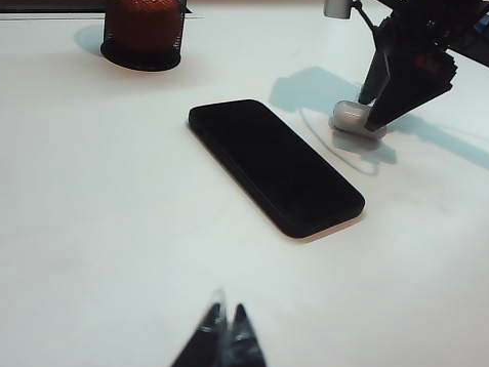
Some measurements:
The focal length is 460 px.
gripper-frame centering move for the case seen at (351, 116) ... Right by 8.4 centimetres, down by 12.4 centimetres.
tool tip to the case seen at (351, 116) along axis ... 34.4 centimetres.
